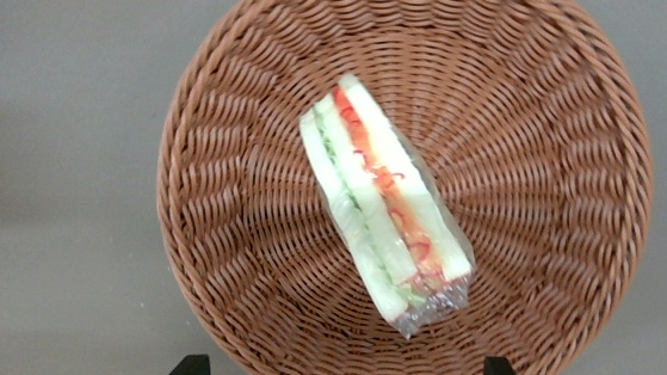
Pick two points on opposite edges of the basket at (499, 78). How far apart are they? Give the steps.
Actual size ≈ 28.9 cm
Opposite edges: (158, 181), (650, 181)
Size in the image = 650 − 158 = 492 px
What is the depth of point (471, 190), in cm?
31.3
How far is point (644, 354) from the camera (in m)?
0.350
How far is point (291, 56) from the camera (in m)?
0.296
